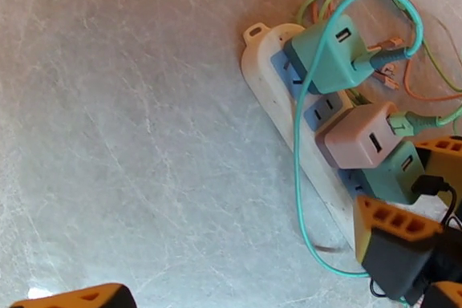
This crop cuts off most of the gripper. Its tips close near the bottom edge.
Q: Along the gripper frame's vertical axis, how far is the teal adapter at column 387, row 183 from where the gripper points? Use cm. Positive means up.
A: -3.8
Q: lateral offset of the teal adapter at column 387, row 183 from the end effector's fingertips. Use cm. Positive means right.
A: +7.1
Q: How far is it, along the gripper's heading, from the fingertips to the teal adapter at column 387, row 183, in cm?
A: 11.0
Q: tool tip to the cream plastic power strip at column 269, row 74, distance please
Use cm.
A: 15.2
